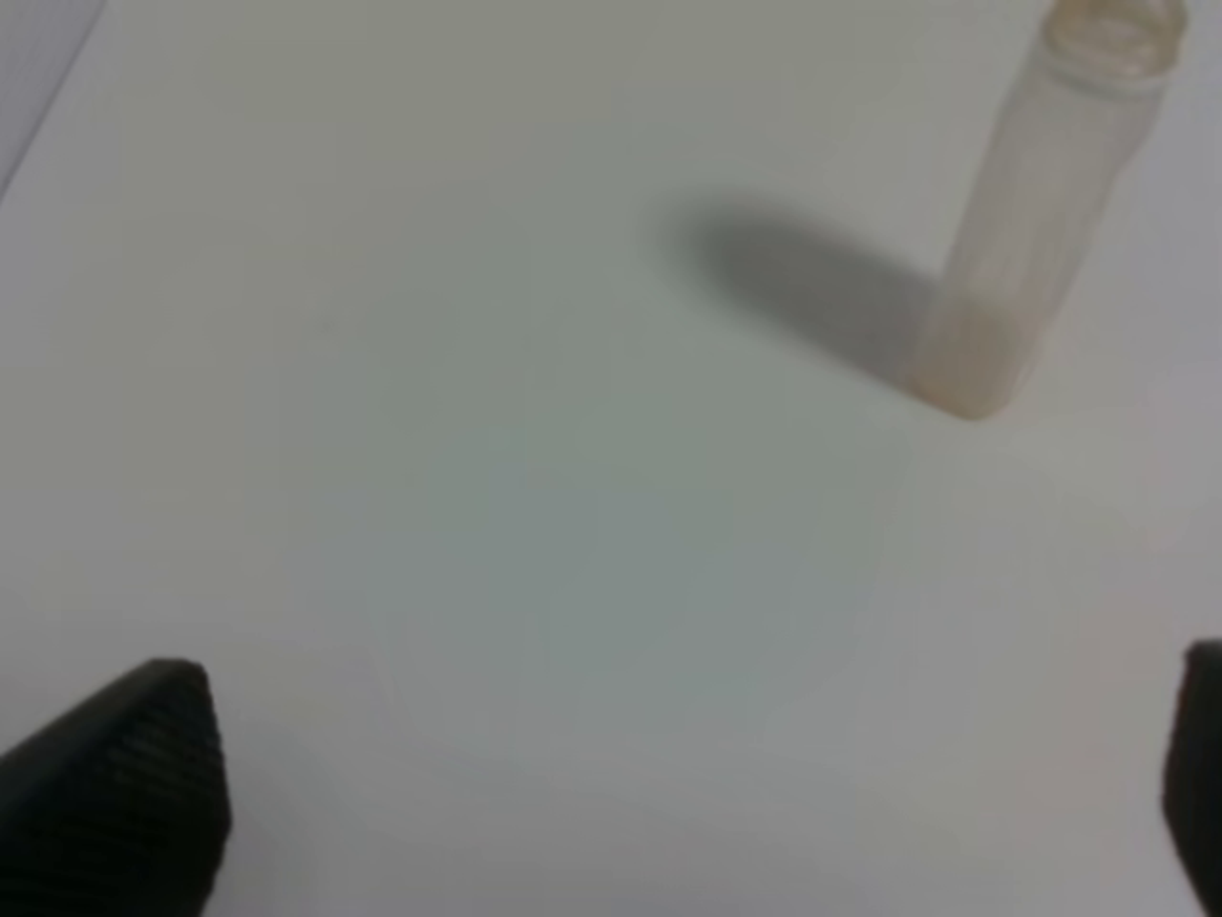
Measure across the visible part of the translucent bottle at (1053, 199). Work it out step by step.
Physical size ≈ 3.7 cm
Edge pixels: (984, 166), (1096, 220)
Apparent size = √((1096 − 984)² + (220 − 166)²) = 124 px
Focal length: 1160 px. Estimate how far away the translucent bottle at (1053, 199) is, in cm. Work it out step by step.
Distance = focal length × physical size ÷ apparent size = 1160 × 3.7 ÷ 124 = 34.6 cm
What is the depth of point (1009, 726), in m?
0.344
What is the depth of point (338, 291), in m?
0.450
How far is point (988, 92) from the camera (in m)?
0.555
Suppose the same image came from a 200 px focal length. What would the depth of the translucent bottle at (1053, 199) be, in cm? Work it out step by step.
Distance = focal length × physical size ÷ apparent size = 200 × 3.7 ÷ 124 = 6.0 cm
